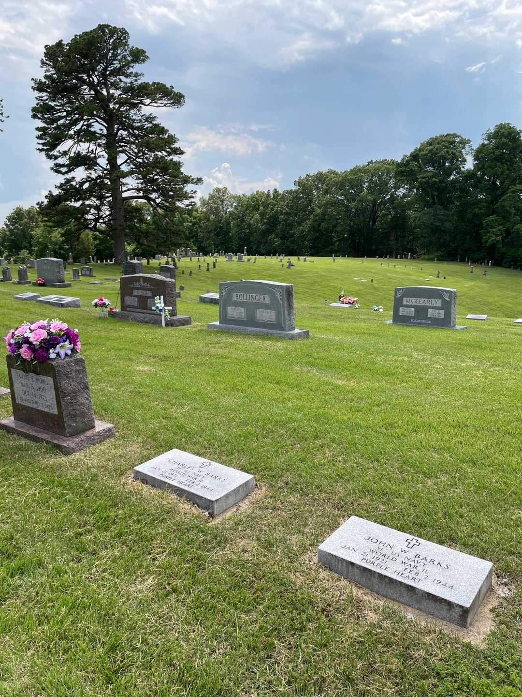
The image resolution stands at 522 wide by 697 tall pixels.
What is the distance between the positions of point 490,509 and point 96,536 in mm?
3133

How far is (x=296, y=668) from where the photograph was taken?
225cm

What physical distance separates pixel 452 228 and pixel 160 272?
158 ft

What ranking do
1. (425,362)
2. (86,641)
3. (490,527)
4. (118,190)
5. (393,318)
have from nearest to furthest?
1. (86,641)
2. (490,527)
3. (425,362)
4. (393,318)
5. (118,190)

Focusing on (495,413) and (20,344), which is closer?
(20,344)

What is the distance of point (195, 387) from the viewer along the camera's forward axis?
6637mm

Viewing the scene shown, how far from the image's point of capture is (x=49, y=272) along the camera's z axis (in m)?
22.6

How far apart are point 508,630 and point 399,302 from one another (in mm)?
12655

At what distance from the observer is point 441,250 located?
203 feet

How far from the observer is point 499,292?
118ft

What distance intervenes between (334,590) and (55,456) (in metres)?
3.14

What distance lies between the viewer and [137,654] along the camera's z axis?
2.32m

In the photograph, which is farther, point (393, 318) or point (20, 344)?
point (393, 318)

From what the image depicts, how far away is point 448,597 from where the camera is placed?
2.50 m

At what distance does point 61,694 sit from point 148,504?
5.16 ft

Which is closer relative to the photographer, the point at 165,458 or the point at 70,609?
the point at 70,609

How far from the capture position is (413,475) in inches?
160

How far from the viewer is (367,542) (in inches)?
118

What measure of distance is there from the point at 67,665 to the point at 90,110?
33.3 meters

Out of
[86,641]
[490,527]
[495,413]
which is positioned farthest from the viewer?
[495,413]

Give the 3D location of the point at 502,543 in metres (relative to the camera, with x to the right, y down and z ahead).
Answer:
(1.76, 1.42, 3.15)

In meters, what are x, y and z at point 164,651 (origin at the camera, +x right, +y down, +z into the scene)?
(-0.52, 1.64, 2.34)

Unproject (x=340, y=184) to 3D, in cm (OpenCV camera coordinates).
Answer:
(1293, -2653, 6969)
